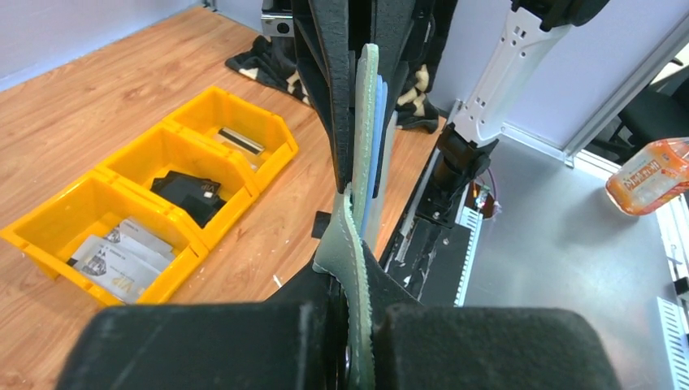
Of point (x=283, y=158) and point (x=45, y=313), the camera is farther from point (x=283, y=158).
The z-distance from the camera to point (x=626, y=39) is 65 centimeters.
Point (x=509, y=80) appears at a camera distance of 47 centimeters.
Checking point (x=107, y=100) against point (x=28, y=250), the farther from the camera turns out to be point (x=107, y=100).
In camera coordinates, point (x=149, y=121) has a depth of 63 centimeters.
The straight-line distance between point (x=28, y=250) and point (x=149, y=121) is 32 centimeters.
